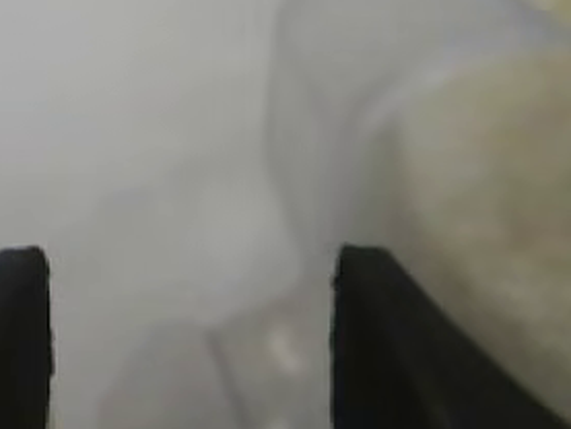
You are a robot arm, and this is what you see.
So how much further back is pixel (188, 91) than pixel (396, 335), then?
9.0 cm

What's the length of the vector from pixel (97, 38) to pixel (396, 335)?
11.6 cm

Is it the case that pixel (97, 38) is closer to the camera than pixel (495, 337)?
no

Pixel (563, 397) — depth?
15.8 cm

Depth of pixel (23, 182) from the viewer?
17.9 cm

